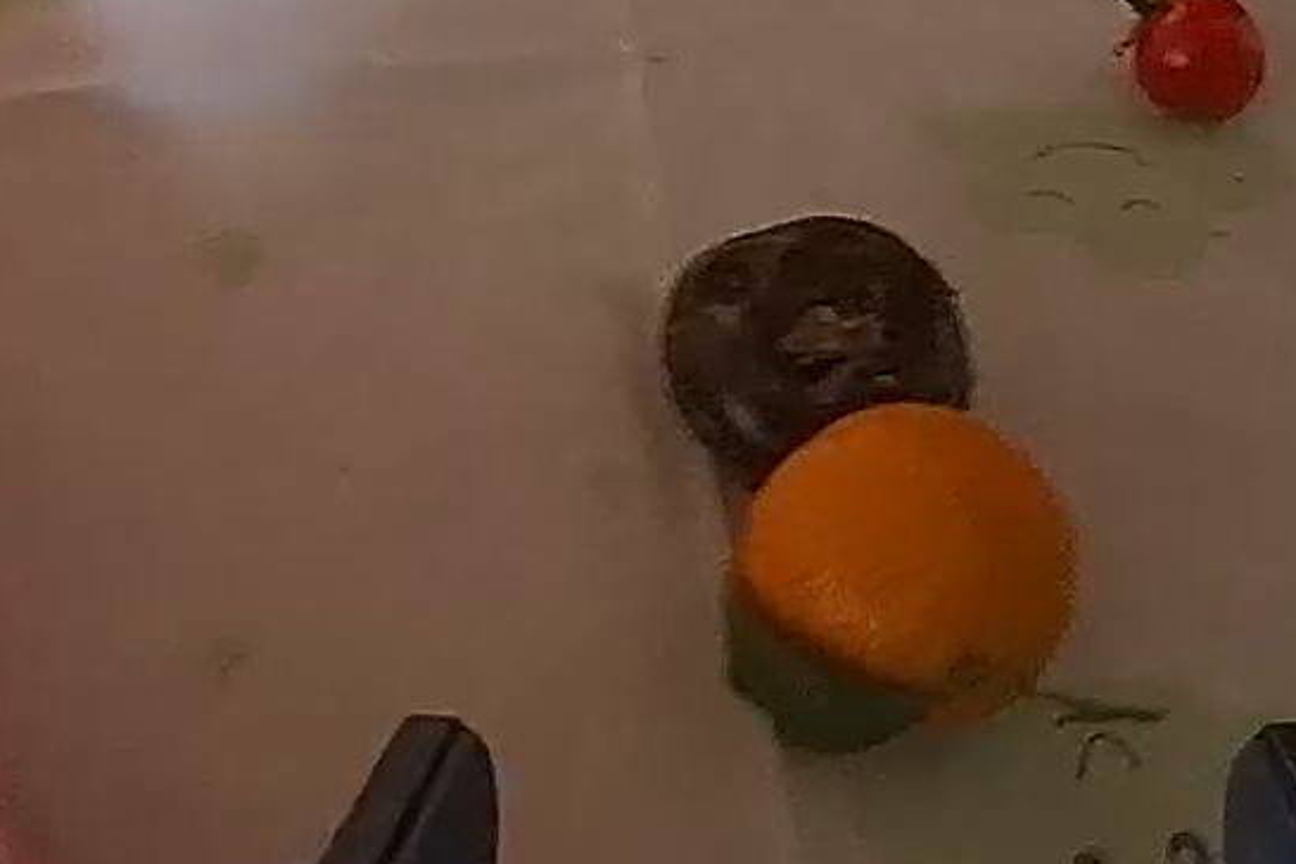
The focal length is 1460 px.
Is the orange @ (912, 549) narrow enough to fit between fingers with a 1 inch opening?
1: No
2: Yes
1
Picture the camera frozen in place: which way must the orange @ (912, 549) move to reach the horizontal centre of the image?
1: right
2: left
2
